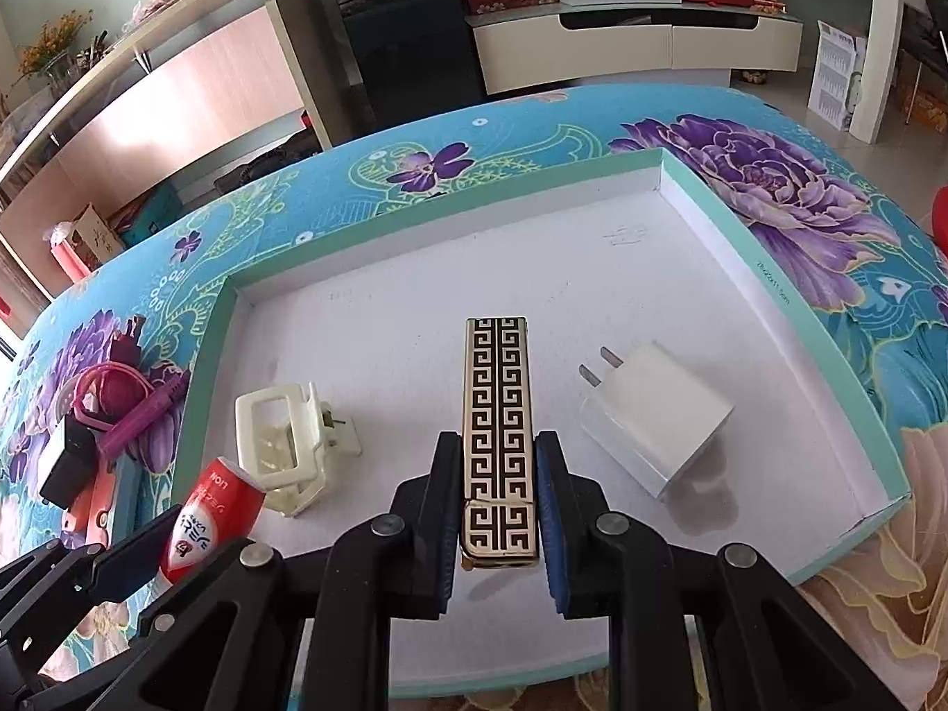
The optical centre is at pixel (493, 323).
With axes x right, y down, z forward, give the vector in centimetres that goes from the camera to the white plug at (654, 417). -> (5.5, 2.8, 13.6)
